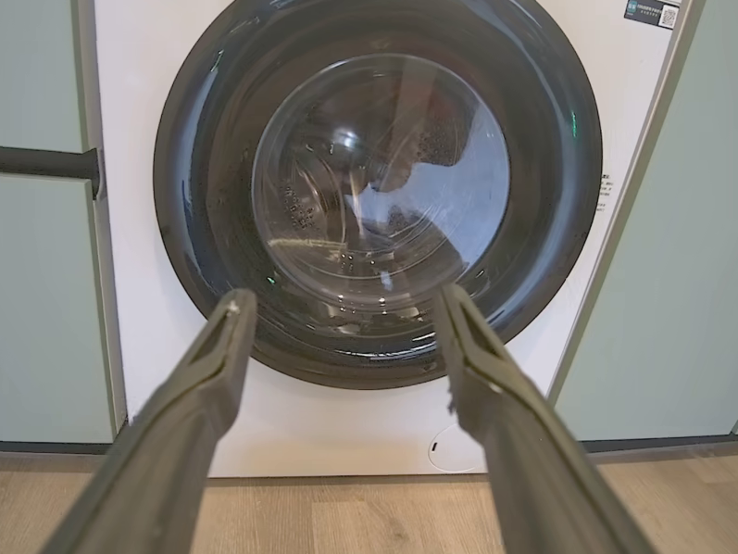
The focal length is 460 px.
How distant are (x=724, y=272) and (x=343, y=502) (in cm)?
68.0

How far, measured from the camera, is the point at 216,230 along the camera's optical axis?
1.620ft

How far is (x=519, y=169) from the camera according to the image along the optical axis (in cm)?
52.1

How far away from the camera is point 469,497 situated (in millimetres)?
760

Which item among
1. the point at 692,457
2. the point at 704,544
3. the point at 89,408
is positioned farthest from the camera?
the point at 692,457

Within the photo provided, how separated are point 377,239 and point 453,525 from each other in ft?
1.513

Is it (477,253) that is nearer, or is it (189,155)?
(189,155)

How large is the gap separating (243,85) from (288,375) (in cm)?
36.8

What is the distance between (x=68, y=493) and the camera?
0.663 m

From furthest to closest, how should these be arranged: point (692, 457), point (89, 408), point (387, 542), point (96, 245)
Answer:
1. point (692, 457)
2. point (387, 542)
3. point (89, 408)
4. point (96, 245)

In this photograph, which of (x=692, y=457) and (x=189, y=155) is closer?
(x=189, y=155)

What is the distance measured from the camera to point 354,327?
578 millimetres

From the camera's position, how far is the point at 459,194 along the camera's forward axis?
550mm

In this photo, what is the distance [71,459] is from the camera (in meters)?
0.707

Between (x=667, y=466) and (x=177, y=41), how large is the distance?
1077 mm

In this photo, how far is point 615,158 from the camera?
549mm

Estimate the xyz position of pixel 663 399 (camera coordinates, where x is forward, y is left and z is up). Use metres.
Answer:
(0.795, -0.504, -0.210)

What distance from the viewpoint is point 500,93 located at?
482mm

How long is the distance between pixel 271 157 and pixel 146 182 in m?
0.134

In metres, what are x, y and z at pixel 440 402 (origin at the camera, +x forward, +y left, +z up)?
(0.677, -0.103, -0.181)

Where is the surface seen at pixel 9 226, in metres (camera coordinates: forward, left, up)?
(0.478, 0.397, 0.055)

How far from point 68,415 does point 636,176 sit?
2.688 ft

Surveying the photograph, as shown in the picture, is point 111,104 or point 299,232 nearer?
point 111,104
